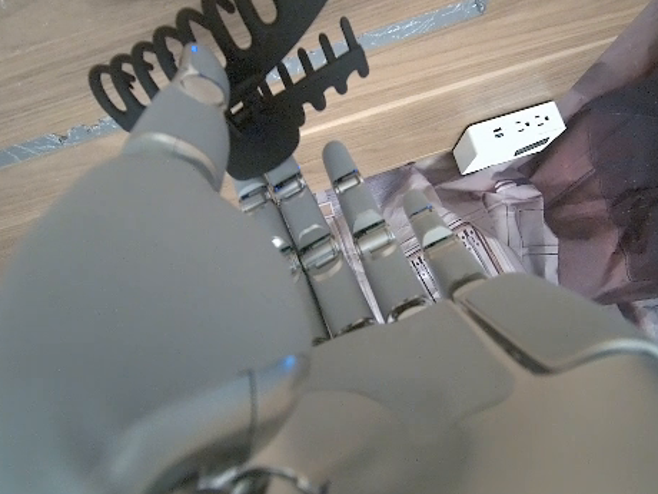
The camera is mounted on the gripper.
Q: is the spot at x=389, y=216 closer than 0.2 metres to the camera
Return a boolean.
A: false
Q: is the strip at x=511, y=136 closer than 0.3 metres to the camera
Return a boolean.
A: false
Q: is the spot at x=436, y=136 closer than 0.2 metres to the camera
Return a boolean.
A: false
